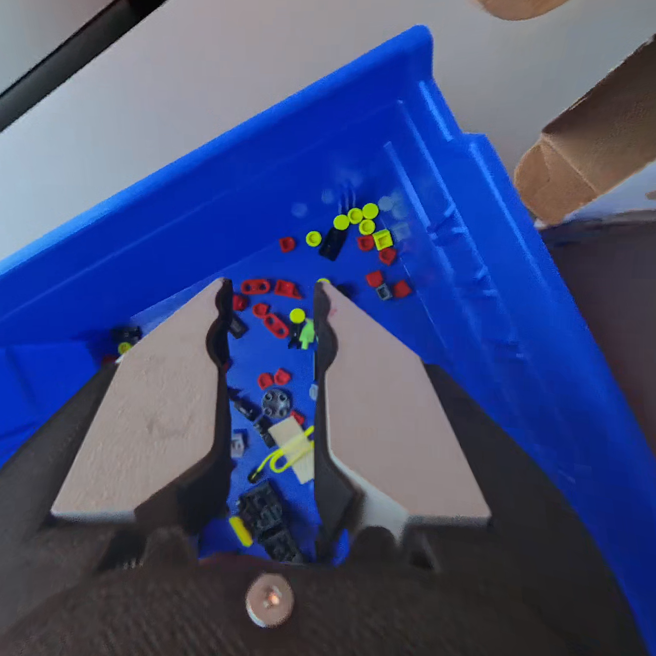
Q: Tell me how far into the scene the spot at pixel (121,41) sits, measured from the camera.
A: 21.2 centimeters.
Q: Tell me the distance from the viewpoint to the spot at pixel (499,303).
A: It's roughly 13.9 centimeters from the lens.
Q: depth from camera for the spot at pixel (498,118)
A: Somewhere near 21.1 centimeters.
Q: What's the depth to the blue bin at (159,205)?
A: Depth: 12.9 centimeters.
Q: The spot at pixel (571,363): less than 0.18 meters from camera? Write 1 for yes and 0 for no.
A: 1
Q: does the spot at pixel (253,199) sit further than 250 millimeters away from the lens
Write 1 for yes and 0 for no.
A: 0
